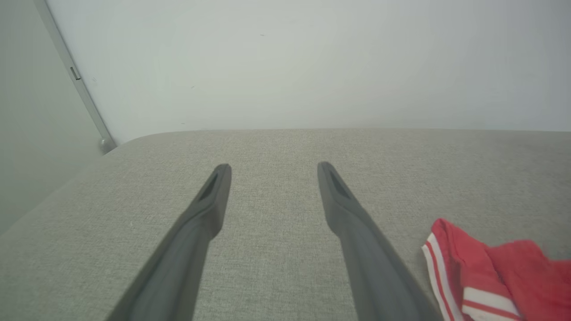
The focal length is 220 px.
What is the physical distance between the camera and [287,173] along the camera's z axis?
0.992 ft

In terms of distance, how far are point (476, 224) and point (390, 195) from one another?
0.085m

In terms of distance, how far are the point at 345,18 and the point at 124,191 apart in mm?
541

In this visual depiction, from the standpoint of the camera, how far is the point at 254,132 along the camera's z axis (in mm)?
440

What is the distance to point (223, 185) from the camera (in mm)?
92

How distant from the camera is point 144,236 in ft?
0.737

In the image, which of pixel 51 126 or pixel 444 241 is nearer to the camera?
pixel 444 241

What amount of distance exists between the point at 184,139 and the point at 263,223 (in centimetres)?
28.8

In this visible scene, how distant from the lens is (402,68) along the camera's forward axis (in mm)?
528

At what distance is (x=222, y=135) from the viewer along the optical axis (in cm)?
43.2

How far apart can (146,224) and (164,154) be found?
0.166 meters

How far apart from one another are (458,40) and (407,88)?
0.476ft

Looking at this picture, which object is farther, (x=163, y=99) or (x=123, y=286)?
(x=163, y=99)

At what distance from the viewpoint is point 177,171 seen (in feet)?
1.064

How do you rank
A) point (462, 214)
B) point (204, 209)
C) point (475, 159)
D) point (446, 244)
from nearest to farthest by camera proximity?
point (204, 209) → point (446, 244) → point (462, 214) → point (475, 159)

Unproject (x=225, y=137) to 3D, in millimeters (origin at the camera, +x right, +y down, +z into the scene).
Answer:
(-118, -30, 427)

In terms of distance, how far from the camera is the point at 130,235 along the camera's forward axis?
227mm

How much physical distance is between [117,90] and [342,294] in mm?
793

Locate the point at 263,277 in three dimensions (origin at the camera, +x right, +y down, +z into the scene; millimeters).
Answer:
(-18, 107, 183)

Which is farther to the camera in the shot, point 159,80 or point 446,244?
point 159,80

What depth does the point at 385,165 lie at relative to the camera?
12.10 inches

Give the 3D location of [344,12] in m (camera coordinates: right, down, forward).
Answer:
(0.132, -0.313, 0.480)

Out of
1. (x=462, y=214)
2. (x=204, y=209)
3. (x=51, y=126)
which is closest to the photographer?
(x=204, y=209)
